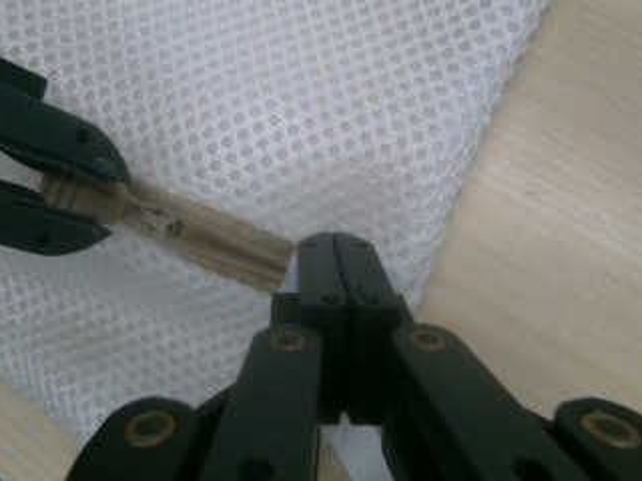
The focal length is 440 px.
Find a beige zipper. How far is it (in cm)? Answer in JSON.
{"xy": [213, 239], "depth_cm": 11.6}
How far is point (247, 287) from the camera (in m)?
0.117
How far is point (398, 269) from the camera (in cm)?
11.0
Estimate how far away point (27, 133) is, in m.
0.078
